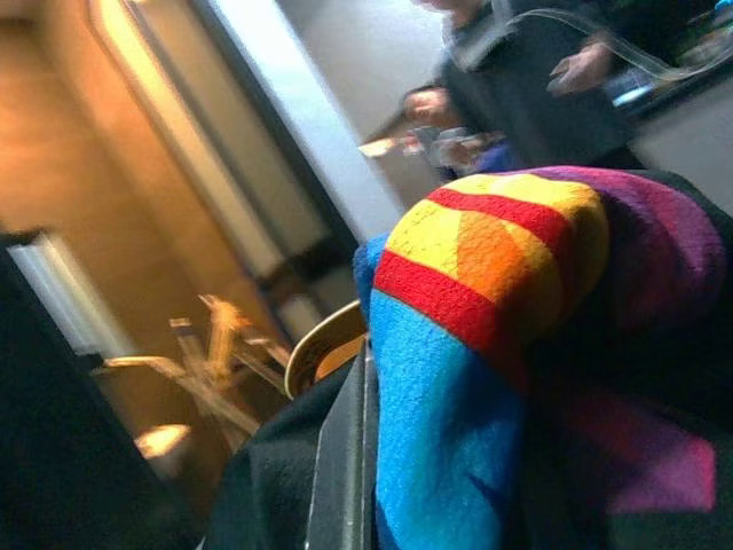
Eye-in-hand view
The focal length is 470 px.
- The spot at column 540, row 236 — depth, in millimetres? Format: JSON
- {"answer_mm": 62}
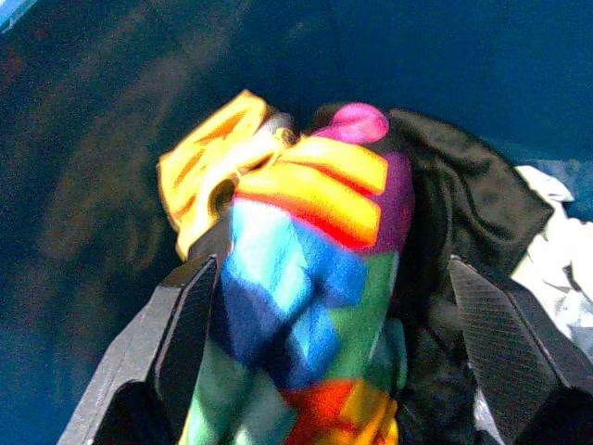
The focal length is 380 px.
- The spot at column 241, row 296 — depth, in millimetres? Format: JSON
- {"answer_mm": 102}
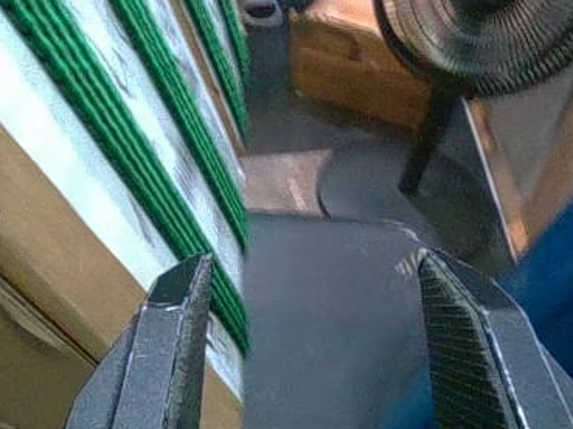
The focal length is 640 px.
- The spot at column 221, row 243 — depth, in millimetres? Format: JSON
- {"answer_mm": 228}
